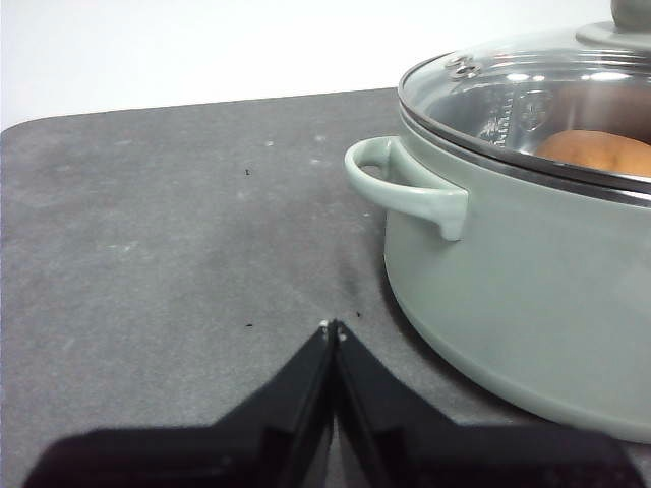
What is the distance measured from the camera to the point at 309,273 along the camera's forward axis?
35.4 cm

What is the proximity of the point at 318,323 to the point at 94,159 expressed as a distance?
1.346 feet

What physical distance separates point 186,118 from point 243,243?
36.6 centimetres

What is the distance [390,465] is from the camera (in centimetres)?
6.3

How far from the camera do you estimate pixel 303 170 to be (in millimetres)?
514

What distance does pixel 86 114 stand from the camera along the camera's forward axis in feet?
2.34

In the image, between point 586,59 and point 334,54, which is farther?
point 334,54

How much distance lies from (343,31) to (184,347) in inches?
23.13

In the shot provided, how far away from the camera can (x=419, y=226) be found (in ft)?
0.75

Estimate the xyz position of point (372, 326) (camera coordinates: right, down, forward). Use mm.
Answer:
(26, 54, 304)

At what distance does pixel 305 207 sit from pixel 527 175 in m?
0.29

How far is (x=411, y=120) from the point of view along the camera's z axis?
22.5 centimetres

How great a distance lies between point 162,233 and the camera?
41.2 cm

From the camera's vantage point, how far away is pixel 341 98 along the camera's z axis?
0.73 metres

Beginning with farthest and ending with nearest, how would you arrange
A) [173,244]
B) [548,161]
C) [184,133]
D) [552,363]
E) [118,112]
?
[118,112] → [184,133] → [173,244] → [552,363] → [548,161]

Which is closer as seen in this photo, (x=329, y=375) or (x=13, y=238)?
(x=329, y=375)

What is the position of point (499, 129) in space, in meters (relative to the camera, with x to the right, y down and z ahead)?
(0.115, -0.080, 0.320)
